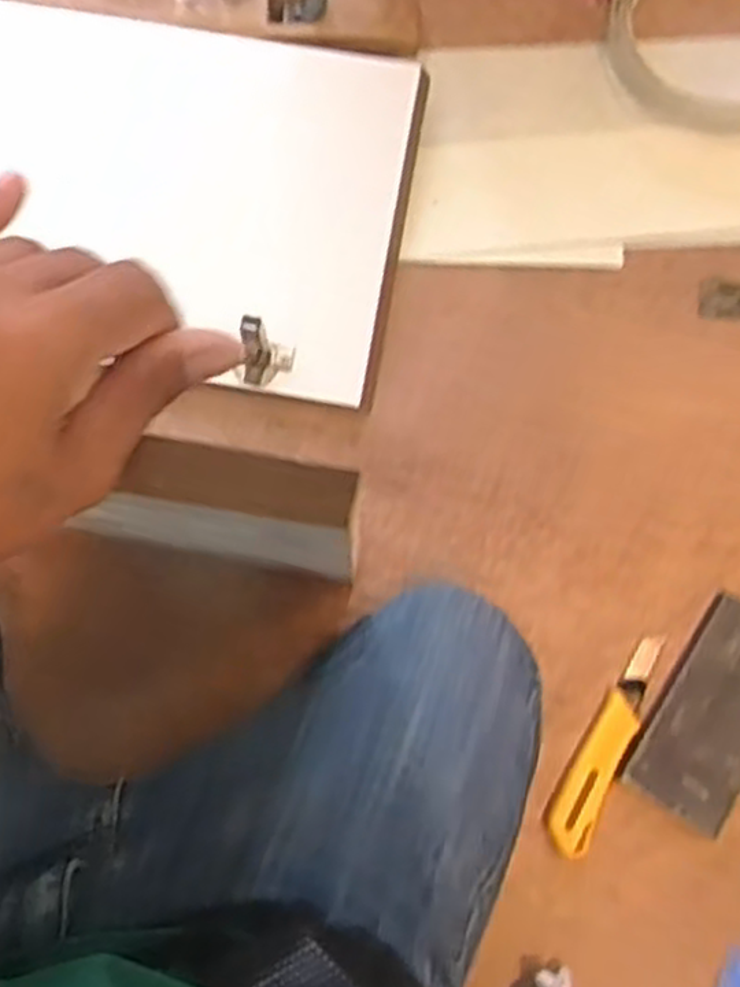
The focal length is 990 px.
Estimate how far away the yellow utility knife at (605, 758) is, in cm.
78.2
